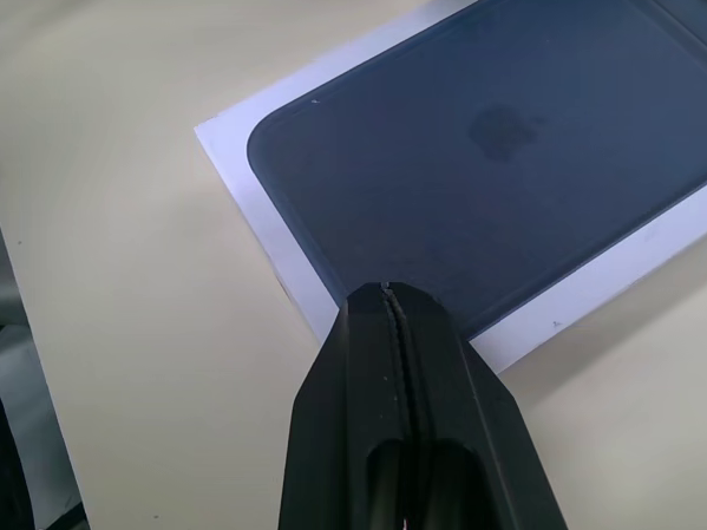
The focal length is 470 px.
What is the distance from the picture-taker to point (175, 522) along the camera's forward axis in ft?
0.375

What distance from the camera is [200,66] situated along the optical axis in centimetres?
15.6

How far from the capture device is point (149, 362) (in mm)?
128

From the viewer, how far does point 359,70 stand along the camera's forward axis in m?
0.122

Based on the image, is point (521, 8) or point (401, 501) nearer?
point (401, 501)

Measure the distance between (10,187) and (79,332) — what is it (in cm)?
6.1

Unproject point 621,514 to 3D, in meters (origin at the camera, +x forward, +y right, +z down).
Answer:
(0.107, 0.061, 0.057)

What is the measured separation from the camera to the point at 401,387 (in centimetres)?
6.5

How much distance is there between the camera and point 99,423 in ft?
0.408

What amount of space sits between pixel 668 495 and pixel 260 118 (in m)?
0.132

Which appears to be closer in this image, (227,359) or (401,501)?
(401,501)

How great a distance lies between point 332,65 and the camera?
0.125 metres

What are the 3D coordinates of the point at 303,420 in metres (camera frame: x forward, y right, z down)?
(0.062, -0.007, 0.021)

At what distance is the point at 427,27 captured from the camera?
122mm

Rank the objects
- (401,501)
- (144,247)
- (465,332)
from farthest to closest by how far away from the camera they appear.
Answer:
(144,247)
(465,332)
(401,501)

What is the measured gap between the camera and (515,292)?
0.101m

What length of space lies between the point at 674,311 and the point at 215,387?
0.116 m

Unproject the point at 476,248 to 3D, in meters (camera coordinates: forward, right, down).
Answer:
(0.104, 0.027, -0.004)

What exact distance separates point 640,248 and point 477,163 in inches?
1.60

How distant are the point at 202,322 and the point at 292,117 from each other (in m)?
0.060

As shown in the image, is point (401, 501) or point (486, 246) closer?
point (401, 501)

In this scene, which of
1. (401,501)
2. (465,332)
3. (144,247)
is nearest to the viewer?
(401,501)

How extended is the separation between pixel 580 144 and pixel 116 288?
0.131 meters
